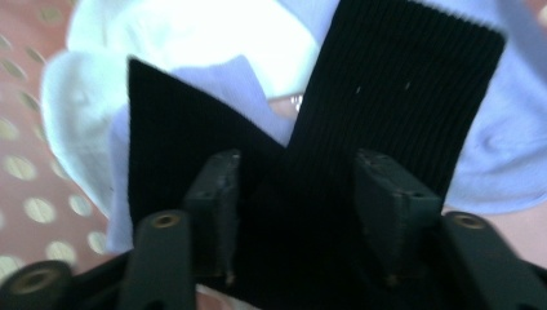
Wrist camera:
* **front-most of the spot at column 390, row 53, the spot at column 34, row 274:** The spot at column 34, row 274
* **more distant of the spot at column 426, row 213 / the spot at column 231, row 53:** The spot at column 231, row 53
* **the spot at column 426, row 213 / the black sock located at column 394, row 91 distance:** 7 cm
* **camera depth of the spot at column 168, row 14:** 14 cm
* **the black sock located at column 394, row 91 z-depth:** 12 cm
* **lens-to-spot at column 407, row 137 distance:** 11 cm
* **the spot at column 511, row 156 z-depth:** 12 cm
